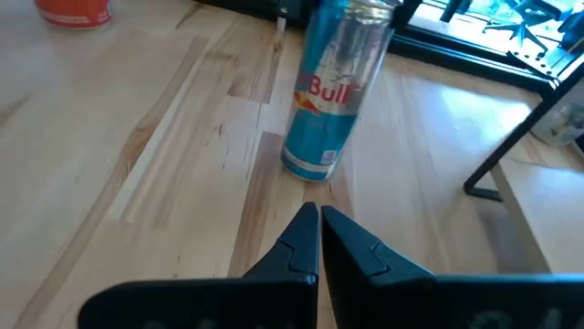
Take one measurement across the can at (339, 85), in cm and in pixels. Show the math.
Real span ≈ 4.9 cm
Edge pixels: (299, 72), (366, 94)
Apparent span = √((366 − 299)² + (94 − 72)²) = 71 px
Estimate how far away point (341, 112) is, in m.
0.207
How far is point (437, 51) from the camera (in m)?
0.432
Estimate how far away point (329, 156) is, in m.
0.232
